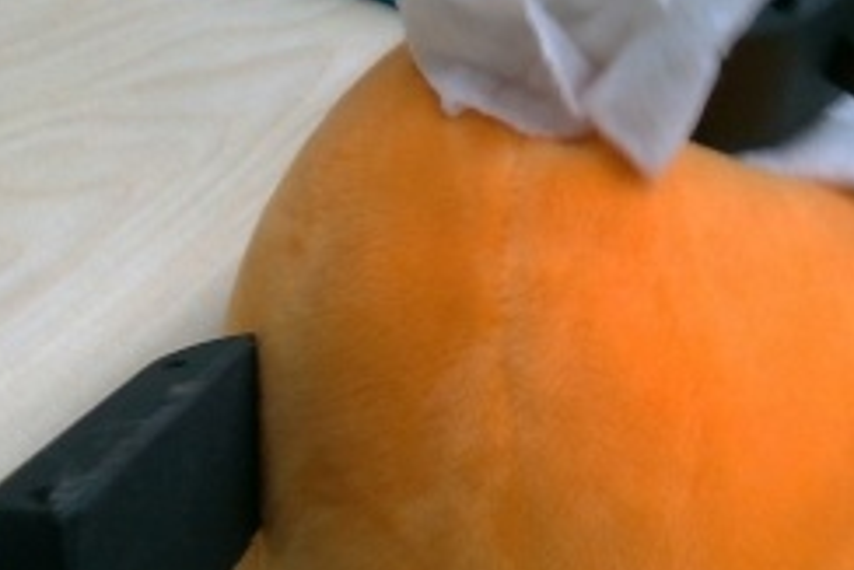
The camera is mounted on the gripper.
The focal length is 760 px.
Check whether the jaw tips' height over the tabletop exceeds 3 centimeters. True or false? True.
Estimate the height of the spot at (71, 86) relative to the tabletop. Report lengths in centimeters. Around 0.0 centimeters.
